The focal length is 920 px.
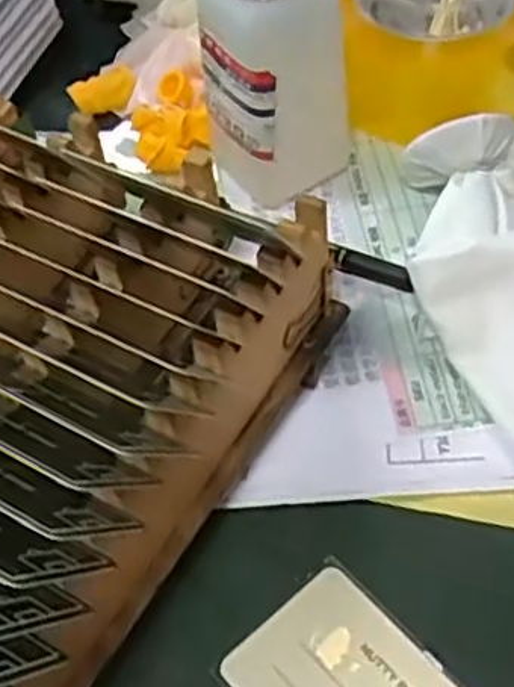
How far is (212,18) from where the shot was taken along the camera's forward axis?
379mm

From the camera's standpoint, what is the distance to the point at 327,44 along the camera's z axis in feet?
1.307

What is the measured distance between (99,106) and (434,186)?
0.186 metres

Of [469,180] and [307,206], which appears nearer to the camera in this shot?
[307,206]

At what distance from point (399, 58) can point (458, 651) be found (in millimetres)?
262

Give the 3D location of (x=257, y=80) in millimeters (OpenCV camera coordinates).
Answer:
(0, -110, 380)

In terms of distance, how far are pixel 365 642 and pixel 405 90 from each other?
0.849 ft

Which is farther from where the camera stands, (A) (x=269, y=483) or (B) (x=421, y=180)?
(B) (x=421, y=180)

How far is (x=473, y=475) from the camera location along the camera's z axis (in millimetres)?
344

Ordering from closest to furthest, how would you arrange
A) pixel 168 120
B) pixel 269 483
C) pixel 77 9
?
pixel 269 483
pixel 168 120
pixel 77 9

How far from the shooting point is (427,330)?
38.2 cm

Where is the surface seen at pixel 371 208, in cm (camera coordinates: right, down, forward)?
(5.4, -6.4, 43.0)

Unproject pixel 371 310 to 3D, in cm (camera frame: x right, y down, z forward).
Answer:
(4.9, -1.4, 39.4)

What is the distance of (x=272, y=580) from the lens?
329mm

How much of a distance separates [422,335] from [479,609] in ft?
0.377

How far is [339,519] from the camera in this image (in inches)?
13.41

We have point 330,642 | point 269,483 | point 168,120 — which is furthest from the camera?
point 168,120

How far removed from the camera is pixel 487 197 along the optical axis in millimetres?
396

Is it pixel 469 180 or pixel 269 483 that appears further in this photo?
pixel 469 180

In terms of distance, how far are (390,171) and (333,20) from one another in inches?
3.22

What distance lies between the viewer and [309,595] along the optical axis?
322 millimetres

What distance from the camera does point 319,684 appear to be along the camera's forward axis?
1.001 feet

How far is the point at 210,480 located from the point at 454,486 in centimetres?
9.1
